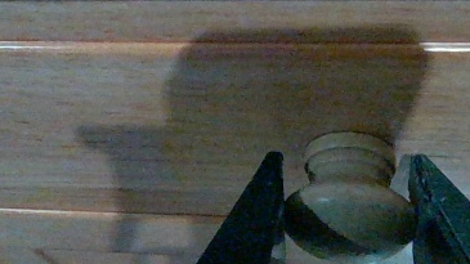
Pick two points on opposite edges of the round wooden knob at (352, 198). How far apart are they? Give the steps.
Actual size ≈ 2.3 cm
Edges: (342, 260), (363, 133)
Apparent size = √((363 - 342)² + (260 - 133)²) = 129 px
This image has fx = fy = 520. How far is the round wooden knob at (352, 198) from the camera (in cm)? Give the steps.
Distance from the camera = focal length · actual size / apparent size = 520 · 2.3 / 129 = 9.3 cm
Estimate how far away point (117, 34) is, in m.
0.083
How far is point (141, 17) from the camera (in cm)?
7.9
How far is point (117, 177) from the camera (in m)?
0.126
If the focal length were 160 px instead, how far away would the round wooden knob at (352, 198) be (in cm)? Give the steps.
Distance from the camera = focal length · actual size / apparent size = 160 · 2.3 / 129 = 2.9 cm
